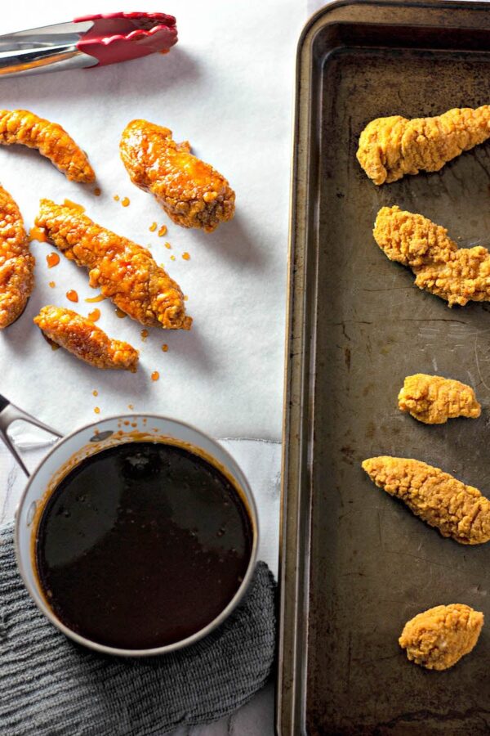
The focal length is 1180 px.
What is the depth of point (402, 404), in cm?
77.0
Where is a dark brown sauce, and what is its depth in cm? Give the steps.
Pixel: (142, 545)
Edge pixels: (44, 592), (240, 499)
Size in pixels = √((240 - 44)² + (592 - 499)²) = 217 px
Real size ≈ 12.6 cm
Distance from the camera = focal length × real size / size in pixels = 1180 × 12.6 / 217 = 68.5 cm
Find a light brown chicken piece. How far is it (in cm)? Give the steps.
Pixel: (115, 267)
Edge pixels: (42, 206), (189, 327)
Size in pixels = √((189 - 42)² + (327 - 206)²) = 190 px
Real size ≈ 13.0 cm
Distance from the camera = focal length × real size / size in pixels = 1180 × 13.0 / 190 = 80.7 cm
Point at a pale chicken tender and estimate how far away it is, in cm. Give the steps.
Pixel: (175, 177)
Edge pixels: (124, 130), (224, 221)
Size in pixels = √((224 - 124)² + (221 - 130)²) = 135 px
Real size ≈ 9.2 cm
Distance from the camera = focal length × real size / size in pixels = 1180 × 9.2 / 135 = 80.4 cm
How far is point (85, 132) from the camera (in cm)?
83.8
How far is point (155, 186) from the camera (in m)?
0.801
